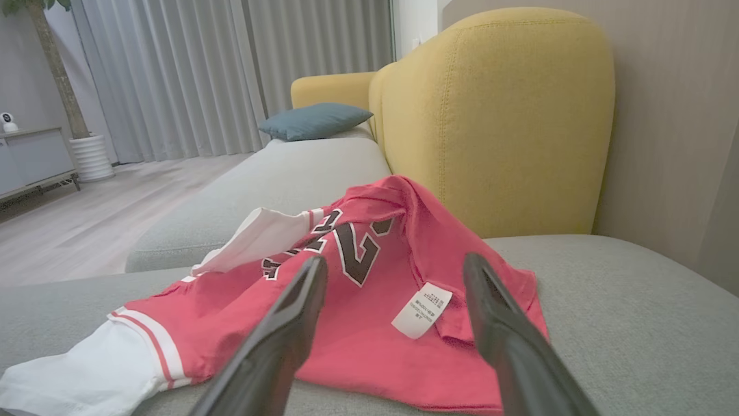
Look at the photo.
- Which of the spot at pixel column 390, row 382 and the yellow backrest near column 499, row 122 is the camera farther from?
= yellow backrest near column 499, row 122
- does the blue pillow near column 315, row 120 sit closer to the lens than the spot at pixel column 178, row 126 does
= Yes.
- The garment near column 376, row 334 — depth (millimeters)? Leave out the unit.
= 256
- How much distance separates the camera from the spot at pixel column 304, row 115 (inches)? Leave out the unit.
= 71.6
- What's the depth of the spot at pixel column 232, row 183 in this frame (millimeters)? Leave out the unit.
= 904
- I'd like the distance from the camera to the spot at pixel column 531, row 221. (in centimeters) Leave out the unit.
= 57.1
